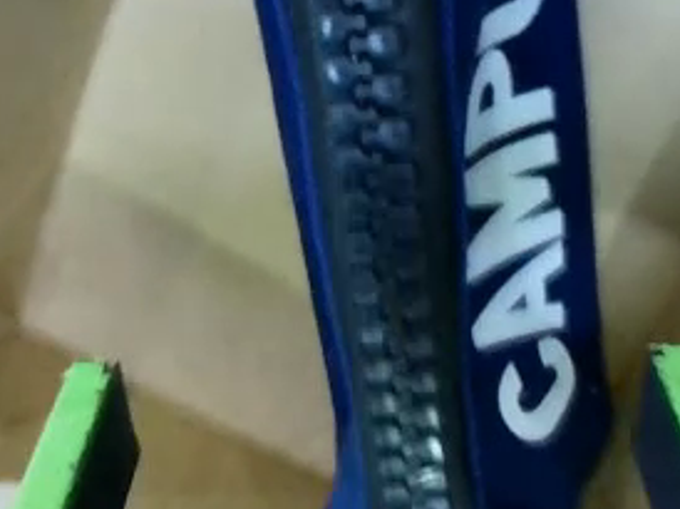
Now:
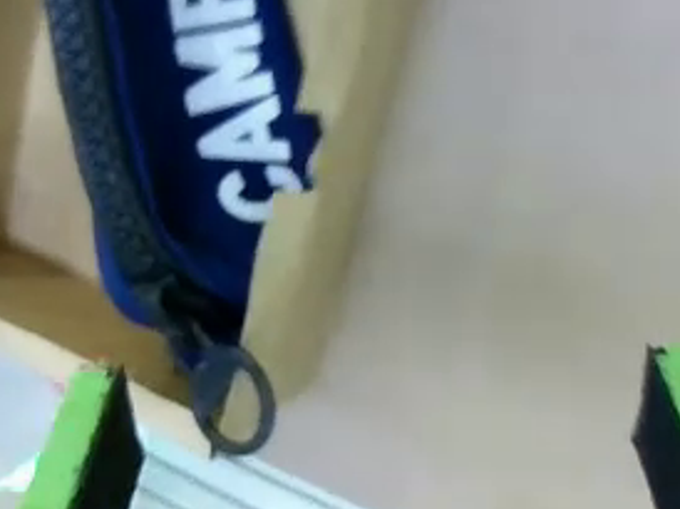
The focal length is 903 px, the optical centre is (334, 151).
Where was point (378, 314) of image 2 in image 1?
hidden
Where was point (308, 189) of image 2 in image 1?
out of view
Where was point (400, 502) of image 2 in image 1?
out of view
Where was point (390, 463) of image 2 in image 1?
out of view
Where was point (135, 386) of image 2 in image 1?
out of view
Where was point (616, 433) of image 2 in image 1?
out of view
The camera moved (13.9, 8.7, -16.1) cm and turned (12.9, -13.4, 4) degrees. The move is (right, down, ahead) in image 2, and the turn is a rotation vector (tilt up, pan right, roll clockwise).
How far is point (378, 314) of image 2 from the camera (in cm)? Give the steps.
In image 1: hidden, so can't triangulate
Depth by eye ≈ 37.6 cm
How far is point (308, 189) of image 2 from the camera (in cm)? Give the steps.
In image 1: out of view, so can't triangulate
Depth by eye ≈ 30.2 cm
